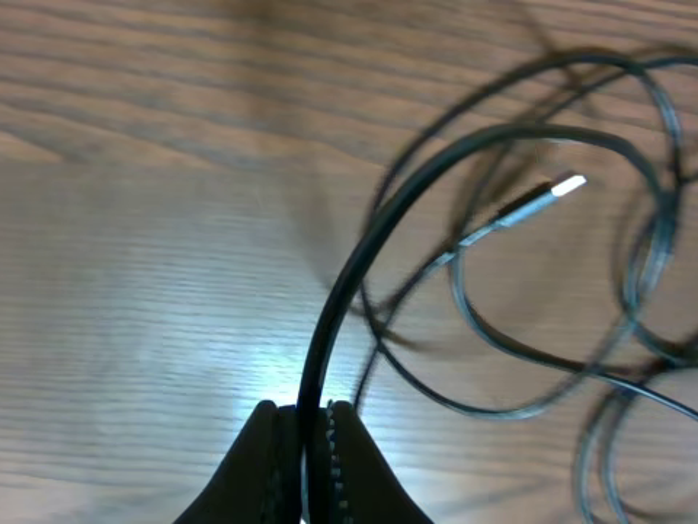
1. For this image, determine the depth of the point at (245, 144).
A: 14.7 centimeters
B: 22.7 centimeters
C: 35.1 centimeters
B
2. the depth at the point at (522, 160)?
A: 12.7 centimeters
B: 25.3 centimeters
B
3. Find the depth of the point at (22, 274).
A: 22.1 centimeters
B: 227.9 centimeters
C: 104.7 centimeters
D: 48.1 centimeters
A
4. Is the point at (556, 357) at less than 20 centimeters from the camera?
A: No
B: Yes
A
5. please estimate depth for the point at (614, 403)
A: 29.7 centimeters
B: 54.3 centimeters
A
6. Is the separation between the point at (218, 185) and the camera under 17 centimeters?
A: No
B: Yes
A
